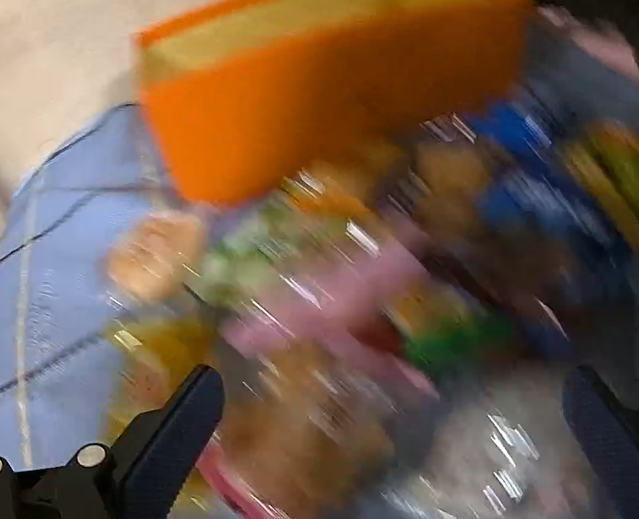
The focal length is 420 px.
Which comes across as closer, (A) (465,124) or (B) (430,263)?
(B) (430,263)

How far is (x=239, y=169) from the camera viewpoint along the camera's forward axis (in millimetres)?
292

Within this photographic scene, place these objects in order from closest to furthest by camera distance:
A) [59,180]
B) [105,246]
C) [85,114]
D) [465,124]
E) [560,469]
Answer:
[560,469] < [465,124] < [105,246] < [59,180] < [85,114]

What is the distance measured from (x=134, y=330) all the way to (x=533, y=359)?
0.695 feet

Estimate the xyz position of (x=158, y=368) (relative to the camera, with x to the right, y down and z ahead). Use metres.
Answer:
(-0.080, 0.052, 0.188)

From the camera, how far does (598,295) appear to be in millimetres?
152

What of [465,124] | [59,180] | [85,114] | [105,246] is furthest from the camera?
[85,114]

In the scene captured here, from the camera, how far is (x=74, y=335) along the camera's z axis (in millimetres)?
264

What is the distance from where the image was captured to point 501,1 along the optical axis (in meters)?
0.277

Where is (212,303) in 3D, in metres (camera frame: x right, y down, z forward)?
(-0.069, 0.028, 0.258)

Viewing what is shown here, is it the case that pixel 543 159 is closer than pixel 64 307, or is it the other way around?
pixel 543 159

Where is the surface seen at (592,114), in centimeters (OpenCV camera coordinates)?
(26.5, -14.6, 32.6)

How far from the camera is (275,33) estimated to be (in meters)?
0.431

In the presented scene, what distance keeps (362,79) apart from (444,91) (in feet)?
0.283

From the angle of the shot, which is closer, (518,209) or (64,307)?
(518,209)

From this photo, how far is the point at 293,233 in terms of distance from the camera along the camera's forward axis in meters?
0.249

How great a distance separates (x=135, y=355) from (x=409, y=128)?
0.276 meters

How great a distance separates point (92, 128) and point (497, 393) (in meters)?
0.532

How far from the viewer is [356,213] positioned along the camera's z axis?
0.823 feet

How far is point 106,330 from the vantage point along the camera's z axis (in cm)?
26.1

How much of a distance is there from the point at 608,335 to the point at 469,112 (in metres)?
0.248

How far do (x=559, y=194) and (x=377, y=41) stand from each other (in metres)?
0.170

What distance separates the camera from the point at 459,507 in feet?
0.514
